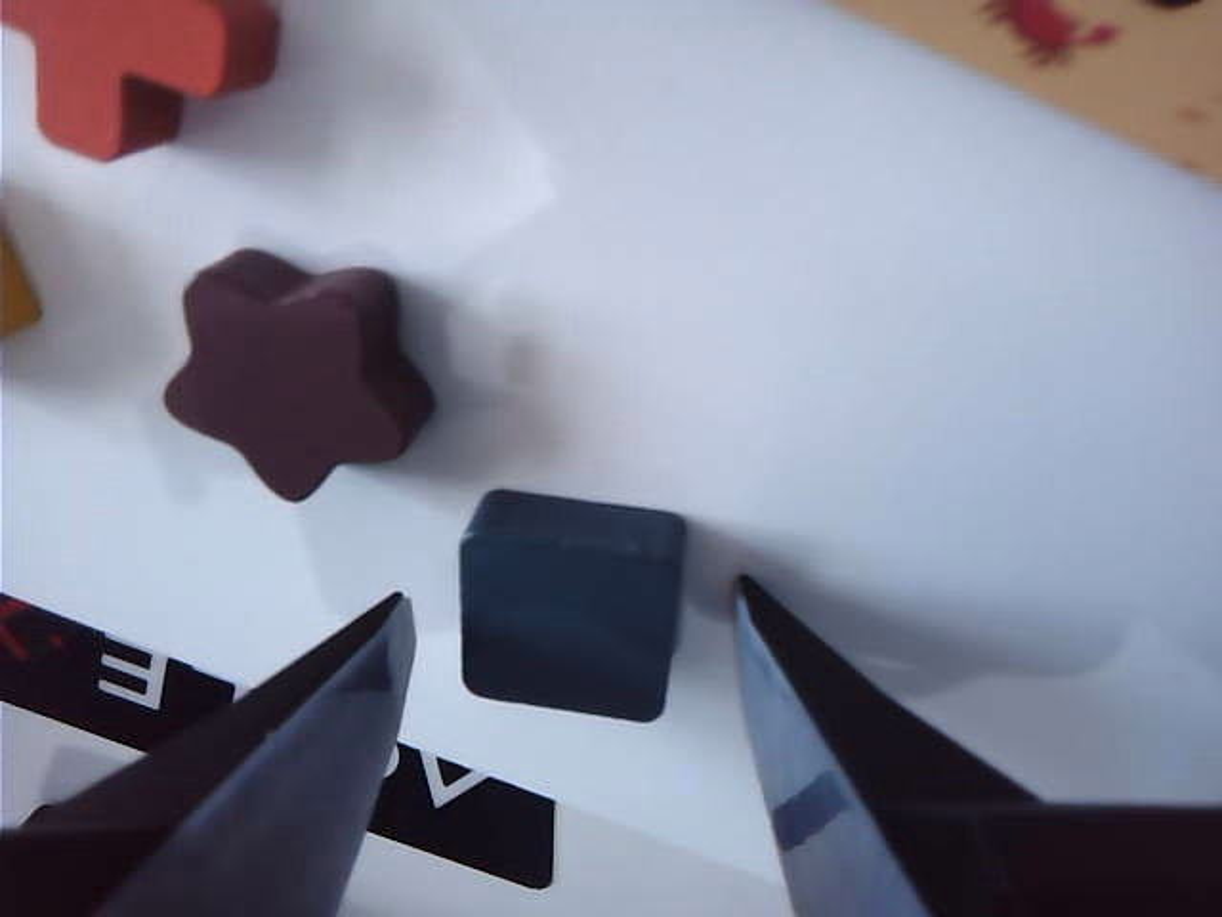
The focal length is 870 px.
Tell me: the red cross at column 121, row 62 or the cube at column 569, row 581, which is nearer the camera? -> The red cross
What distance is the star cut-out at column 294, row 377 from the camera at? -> Roughly 10.8 cm
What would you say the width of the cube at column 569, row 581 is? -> Roughly 3.0 cm
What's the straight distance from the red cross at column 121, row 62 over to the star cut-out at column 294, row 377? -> Roughly 3.8 cm
